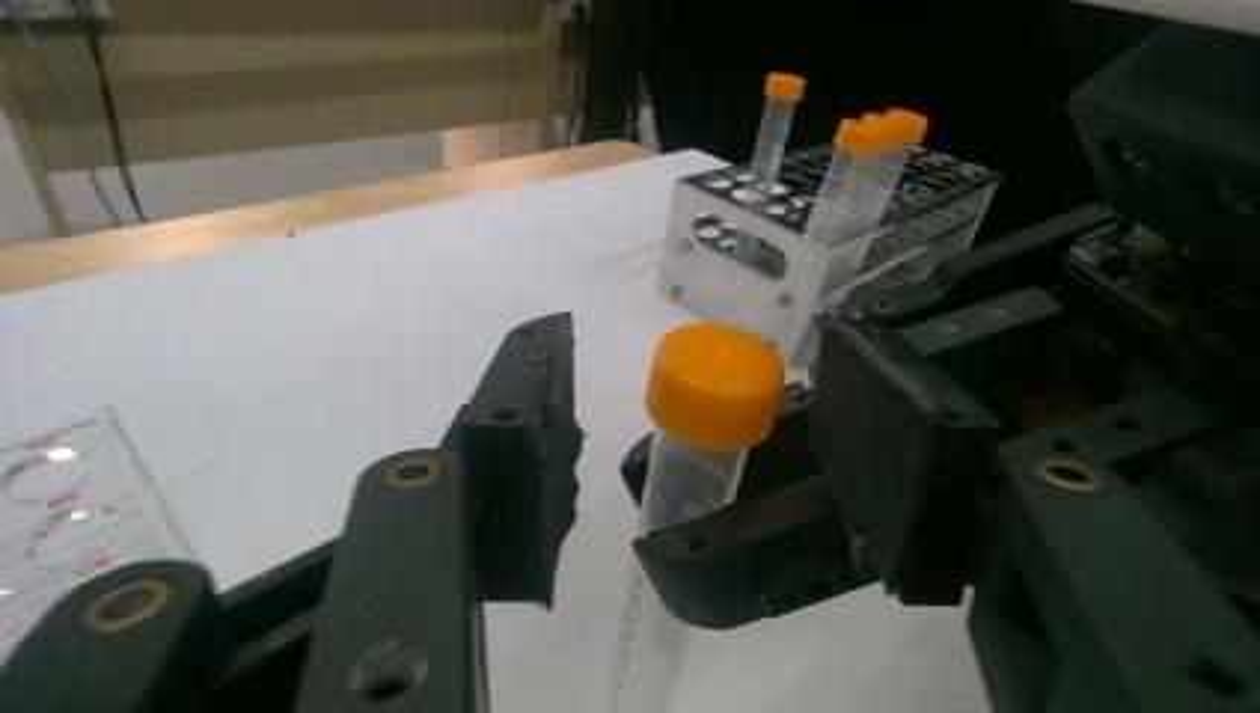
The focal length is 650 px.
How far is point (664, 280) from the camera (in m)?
0.400
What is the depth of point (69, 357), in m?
0.291
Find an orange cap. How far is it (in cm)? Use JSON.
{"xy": [714, 384], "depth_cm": 9.9}
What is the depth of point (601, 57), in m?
1.465
